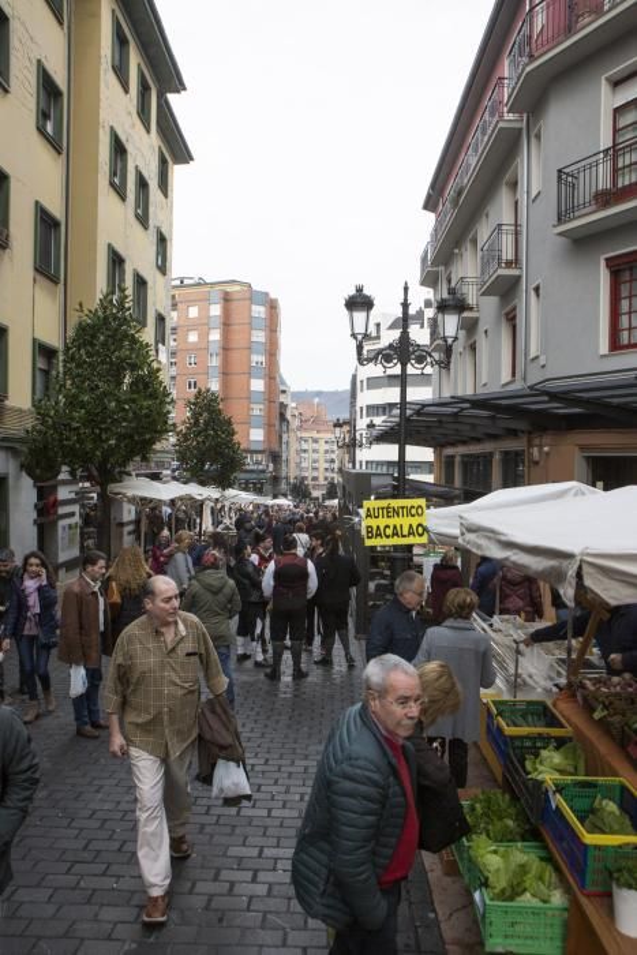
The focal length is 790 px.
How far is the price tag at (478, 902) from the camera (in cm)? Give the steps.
Edges: (476, 889), (481, 916)
Actual size: about 14.5 cm
Size in the image = sqrt((481 - 476)^2 + (916 - 889)^2) = 27 px
Distance from the camera = focal length * actual size / size in the image = 790 * 14.5 / 27 = 424.3 cm
